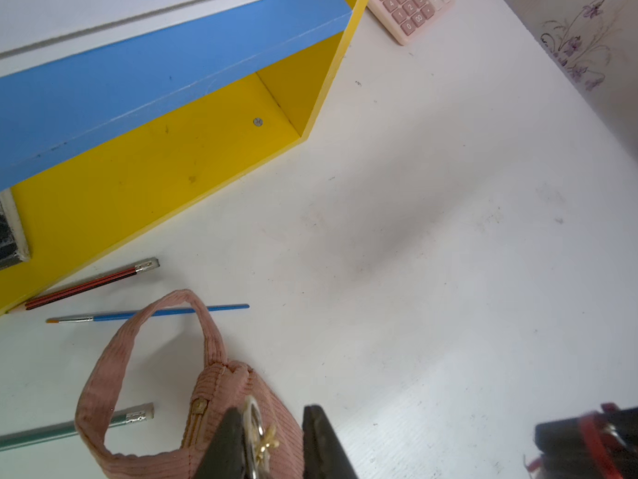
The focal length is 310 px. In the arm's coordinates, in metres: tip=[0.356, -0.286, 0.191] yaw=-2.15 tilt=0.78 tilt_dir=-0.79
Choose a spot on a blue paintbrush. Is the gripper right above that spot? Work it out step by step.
Blue paintbrush: at (175, 311)
Where the gripper would land: (234, 373)
Offset right in the image: about -0.050 m
Offset up in the image: about 0.045 m
Image right, in the arm's axes = (cos(yaw), sin(yaw)) = (cos(-2.15), sin(-2.15)) = (-0.547, -0.837)
Image up, in the arm's axes = (-sin(yaw), cos(yaw)) = (0.837, -0.547)
Move = offset right * image right + offset up * image up = -0.050 * (-0.547, -0.837) + 0.045 * (0.837, -0.547) = (0.065, 0.017) m
Goal = tip + move = (0.356, -0.286) + (0.065, 0.017) = (0.421, -0.269) m
Length of the move = sqrt(0.065^2 + 0.017^2) = 0.067 m
Lined up (within 0.02 m)? 0.067 >= 0.02, so no
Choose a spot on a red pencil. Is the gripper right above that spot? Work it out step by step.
Red pencil: at (91, 284)
Where the gripper would land: (234, 373)
Offset right in the image: about -0.117 m
Offset up in the image: about 0.064 m
Image right, in the arm's axes = (cos(yaw), sin(yaw)) = (cos(-2.15), sin(-2.15)) = (-0.547, -0.837)
Image up, in the arm's axes = (-sin(yaw), cos(yaw)) = (0.837, -0.547)
Move = offset right * image right + offset up * image up = -0.117 * (-0.547, -0.837) + 0.064 * (0.837, -0.547) = (0.118, 0.063) m
Goal = tip + move = (0.356, -0.286) + (0.118, 0.063) = (0.474, -0.223) m
Length of the move = sqrt(0.118^2 + 0.063^2) = 0.134 m
Lined up (within 0.02 m)? 0.134 >= 0.02, so no
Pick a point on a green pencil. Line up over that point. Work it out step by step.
Green pencil: at (19, 438)
Where the gripper would land: (234, 373)
Offset right in the image: about -0.153 m
Offset up in the image: about -0.042 m
Image right, in the arm's axes = (cos(yaw), sin(yaw)) = (cos(-2.15), sin(-2.15)) = (-0.547, -0.837)
Image up, in the arm's axes = (-sin(yaw), cos(yaw)) = (0.837, -0.547)
Move = offset right * image right + offset up * image up = -0.153 * (-0.547, -0.837) + (-0.042) * (0.837, -0.547) = (0.049, 0.151) m
Goal = tip + move = (0.356, -0.286) + (0.049, 0.151) = (0.405, -0.135) m
Length of the move = sqrt(0.049^2 + 0.151^2) = 0.159 m
Already lined up (within 0.02 m)? 0.159 >= 0.02, so no
